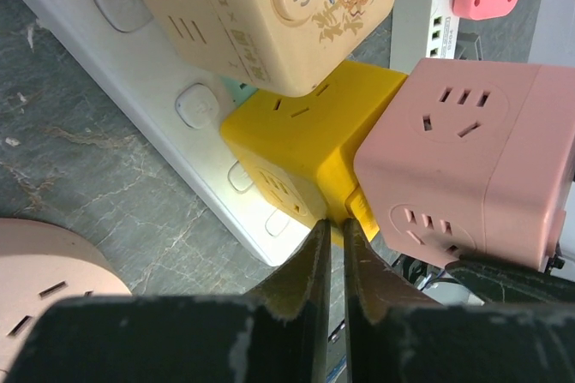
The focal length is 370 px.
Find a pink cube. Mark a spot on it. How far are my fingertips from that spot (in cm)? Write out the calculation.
Where the fingertips would meet: pixel (334, 225), depth ≈ 14.9 cm
Pink cube: pixel (465, 159), depth ≈ 10.6 cm
Ahead = object depth − fingertip depth = 10.6 − 14.9 = -4.3 cm
Right of the fingertips ≈ 3.8 cm
Down from the fingertips ≈ -2.4 cm
Straight-line distance = √(ahead² + right² + down²) = √((-4.3)² + 3.8² + (-2.4)²) = 6.2 cm
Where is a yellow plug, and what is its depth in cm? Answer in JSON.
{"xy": [294, 138], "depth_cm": 13.6}
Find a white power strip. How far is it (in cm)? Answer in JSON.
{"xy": [425, 22], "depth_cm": 25.6}
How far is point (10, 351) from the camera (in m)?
0.124
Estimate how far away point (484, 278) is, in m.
0.115
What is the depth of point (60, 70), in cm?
13.1
